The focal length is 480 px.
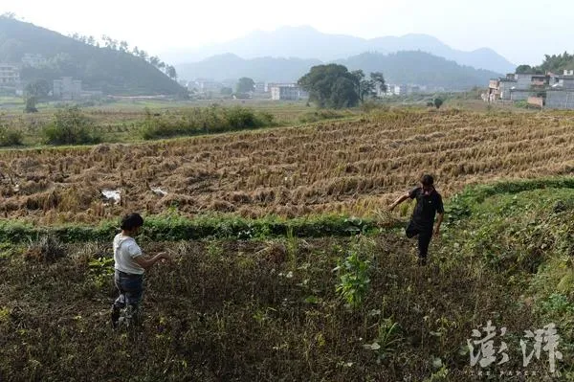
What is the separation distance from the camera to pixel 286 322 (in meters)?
5.34

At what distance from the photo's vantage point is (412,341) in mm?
5082

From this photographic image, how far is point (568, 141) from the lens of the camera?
2011 centimetres

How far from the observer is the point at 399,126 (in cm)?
2509

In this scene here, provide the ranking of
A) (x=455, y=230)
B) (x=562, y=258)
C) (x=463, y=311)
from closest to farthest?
(x=463, y=311)
(x=562, y=258)
(x=455, y=230)

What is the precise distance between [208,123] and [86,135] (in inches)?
241

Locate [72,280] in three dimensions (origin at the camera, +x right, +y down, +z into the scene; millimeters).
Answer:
(-2897, 1200, 6535)

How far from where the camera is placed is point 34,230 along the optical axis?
8.74 metres

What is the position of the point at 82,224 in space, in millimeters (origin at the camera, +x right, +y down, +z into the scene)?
(-3923, 643, 9305)

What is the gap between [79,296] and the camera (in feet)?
20.0

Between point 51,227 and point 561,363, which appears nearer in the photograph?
point 561,363

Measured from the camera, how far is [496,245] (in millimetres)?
7504

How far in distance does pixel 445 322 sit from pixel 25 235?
727 centimetres

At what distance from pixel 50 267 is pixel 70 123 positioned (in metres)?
17.4

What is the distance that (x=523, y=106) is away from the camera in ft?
191

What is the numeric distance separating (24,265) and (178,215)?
332 centimetres

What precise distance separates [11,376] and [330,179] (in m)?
10.3

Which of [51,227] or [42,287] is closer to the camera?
[42,287]

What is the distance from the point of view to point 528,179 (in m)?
13.1

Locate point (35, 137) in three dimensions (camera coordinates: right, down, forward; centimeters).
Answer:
(-1207, -257, 2328)

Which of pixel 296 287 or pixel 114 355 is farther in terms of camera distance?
pixel 296 287

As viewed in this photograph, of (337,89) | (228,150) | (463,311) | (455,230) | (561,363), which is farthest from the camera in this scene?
(337,89)

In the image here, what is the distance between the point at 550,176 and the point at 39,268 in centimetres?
1284
